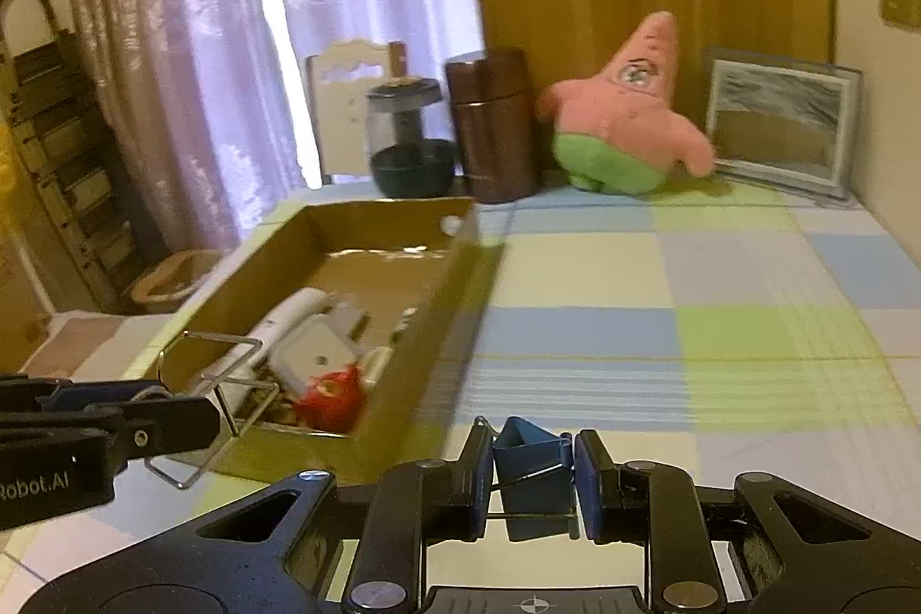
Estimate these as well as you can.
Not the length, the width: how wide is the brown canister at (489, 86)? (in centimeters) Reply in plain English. For the brown canister at (489, 86), the width is 10.0 centimeters.
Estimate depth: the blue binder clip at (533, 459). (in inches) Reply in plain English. The distance from the camera to the blue binder clip at (533, 459) is 4.7 inches.
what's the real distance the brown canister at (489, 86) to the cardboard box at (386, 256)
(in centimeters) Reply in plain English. Measured in 3D, the distance from the brown canister at (489, 86) to the cardboard box at (386, 256) is 24.3 centimeters.
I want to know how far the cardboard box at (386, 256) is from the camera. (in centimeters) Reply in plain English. From where the picture was taken, the cardboard box at (386, 256) is about 58.9 centimeters away.
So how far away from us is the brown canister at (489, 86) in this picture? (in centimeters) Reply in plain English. The range from the camera to the brown canister at (489, 86) is 61.1 centimeters.
